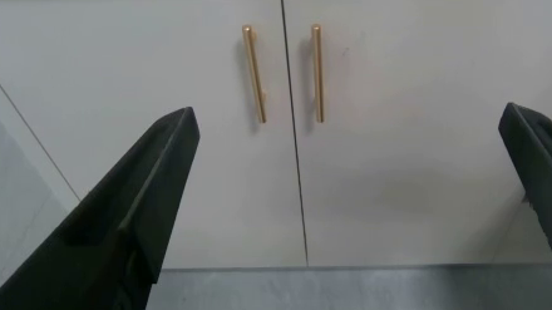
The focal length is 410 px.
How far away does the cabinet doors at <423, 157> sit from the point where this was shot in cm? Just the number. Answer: 62.6
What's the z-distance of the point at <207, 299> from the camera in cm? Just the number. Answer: 95.1
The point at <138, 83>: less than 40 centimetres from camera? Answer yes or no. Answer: No.
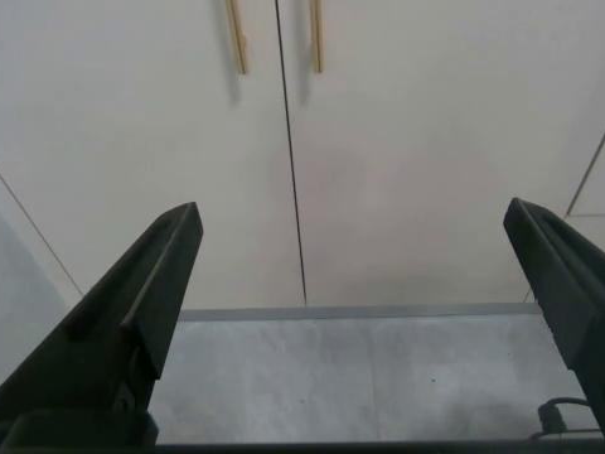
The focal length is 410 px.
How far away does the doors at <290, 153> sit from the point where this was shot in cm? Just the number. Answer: 52.0
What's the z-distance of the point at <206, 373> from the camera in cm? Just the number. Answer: 75.1
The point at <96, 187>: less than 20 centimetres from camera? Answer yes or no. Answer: No.
